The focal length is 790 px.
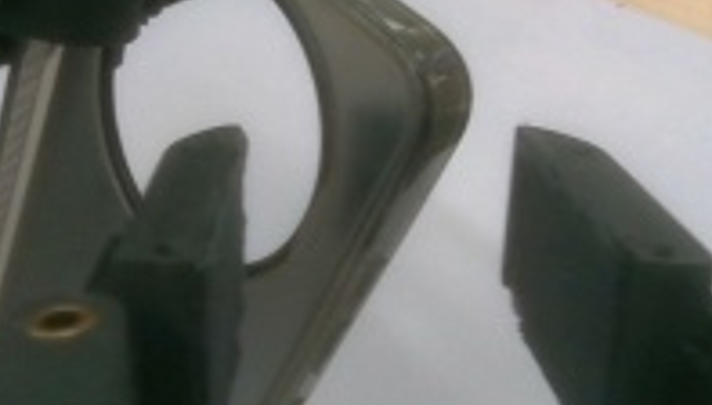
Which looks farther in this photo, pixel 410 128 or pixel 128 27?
pixel 128 27

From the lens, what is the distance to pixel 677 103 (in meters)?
0.37

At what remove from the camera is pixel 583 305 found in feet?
0.27

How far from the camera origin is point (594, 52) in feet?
1.35

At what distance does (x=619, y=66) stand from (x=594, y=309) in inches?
13.65

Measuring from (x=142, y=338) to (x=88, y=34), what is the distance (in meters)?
0.07

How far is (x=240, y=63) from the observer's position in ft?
1.40

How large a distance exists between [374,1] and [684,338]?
0.05 meters

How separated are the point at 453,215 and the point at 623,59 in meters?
0.15

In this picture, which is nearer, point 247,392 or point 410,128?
point 410,128

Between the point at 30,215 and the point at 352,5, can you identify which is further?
the point at 30,215

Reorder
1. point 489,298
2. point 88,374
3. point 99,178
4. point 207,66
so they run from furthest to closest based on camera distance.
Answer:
point 207,66
point 489,298
point 99,178
point 88,374

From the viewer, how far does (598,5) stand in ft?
1.48

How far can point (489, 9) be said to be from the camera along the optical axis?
457 mm

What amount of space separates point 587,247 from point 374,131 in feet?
0.10

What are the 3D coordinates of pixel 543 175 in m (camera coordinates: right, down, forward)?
(0.022, -0.003, 0.092)

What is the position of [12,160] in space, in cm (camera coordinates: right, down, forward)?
(-6.8, -0.8, 15.2)

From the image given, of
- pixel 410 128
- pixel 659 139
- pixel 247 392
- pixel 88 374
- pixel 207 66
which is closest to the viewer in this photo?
pixel 88 374

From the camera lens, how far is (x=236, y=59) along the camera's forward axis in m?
0.43

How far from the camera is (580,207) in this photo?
8.3 centimetres

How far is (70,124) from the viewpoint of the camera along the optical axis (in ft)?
0.47

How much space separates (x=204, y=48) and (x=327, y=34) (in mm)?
354

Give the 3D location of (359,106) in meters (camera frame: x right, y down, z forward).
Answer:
(0.000, -0.012, 0.101)
